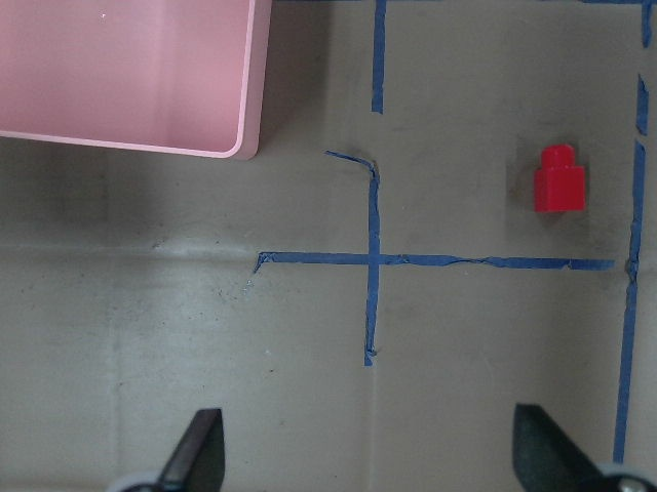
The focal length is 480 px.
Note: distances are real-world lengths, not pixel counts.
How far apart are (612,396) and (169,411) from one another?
0.422 m

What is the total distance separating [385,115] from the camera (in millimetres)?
437

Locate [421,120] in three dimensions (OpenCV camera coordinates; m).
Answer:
(0.083, -0.115, 0.436)

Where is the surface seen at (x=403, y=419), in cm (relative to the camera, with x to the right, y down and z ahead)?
(7.0, 16.6, 45.6)

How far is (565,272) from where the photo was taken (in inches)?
17.34

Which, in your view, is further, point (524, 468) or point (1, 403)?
point (1, 403)

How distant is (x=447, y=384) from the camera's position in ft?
1.483

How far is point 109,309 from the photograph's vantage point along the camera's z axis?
459 mm

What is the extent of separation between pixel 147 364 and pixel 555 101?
454 mm

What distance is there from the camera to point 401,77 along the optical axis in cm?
43.4

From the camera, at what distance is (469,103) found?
1.421ft

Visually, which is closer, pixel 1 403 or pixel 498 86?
pixel 498 86

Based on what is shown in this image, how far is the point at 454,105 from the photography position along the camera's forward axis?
1.423ft

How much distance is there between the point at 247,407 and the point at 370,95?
12.46 inches

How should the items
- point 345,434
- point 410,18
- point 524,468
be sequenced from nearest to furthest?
point 524,468 < point 410,18 < point 345,434

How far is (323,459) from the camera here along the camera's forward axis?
46.2cm

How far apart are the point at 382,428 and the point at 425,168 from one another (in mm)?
250

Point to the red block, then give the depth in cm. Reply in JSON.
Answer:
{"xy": [559, 181], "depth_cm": 40.4}
